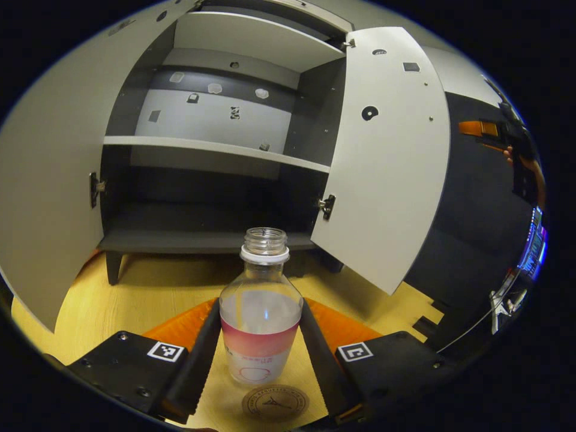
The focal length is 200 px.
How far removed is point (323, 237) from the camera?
0.410m

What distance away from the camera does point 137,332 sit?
17.5 cm

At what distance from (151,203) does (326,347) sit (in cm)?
51.7

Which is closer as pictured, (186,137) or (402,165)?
(402,165)

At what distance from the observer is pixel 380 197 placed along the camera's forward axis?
0.305m

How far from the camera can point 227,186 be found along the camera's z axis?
54.8cm

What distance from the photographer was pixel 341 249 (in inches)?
14.42

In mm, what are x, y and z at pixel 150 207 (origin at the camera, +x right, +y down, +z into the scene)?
(-335, -24, 384)

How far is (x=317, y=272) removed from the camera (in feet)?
1.685

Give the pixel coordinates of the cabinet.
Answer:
(215,150)

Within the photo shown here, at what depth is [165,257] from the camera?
389 millimetres

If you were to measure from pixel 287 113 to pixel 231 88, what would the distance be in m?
0.214

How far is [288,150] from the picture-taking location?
59.8 cm

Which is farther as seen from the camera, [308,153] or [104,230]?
[308,153]

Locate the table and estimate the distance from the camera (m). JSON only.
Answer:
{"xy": [129, 299], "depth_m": 0.230}

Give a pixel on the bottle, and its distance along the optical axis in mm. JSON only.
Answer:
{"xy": [261, 311], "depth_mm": 101}

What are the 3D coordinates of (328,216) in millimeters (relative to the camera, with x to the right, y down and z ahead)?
(88, 1, 406)

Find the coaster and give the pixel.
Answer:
(275,402)

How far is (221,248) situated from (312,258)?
34.0 centimetres

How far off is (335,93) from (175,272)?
0.643m

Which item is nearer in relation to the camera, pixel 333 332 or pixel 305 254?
pixel 333 332
